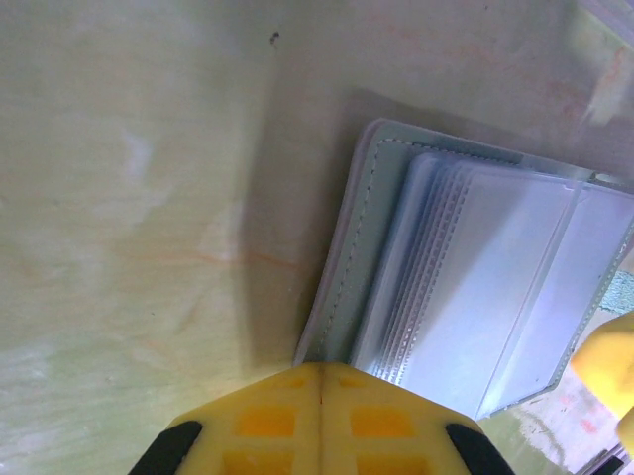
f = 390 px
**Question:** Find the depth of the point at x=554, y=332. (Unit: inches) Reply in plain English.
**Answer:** The point at x=554, y=332 is at a depth of 6.2 inches.

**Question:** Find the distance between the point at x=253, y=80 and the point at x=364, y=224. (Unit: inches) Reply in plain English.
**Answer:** The point at x=253, y=80 and the point at x=364, y=224 are 1.4 inches apart.

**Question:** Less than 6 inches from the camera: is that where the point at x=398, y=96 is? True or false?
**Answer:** true

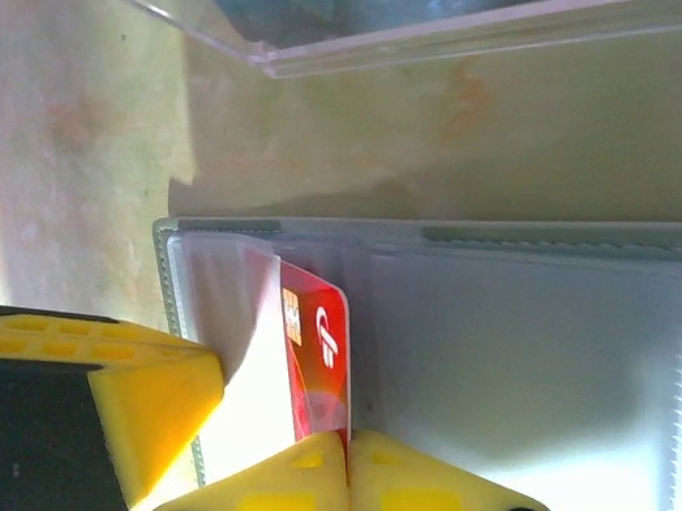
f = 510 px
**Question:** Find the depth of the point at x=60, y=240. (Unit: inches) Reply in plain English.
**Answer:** The point at x=60, y=240 is at a depth of 9.1 inches.

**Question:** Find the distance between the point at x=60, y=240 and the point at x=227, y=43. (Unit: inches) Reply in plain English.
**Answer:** The point at x=60, y=240 and the point at x=227, y=43 are 6.1 inches apart.

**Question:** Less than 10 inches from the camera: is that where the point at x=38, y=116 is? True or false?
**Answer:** true

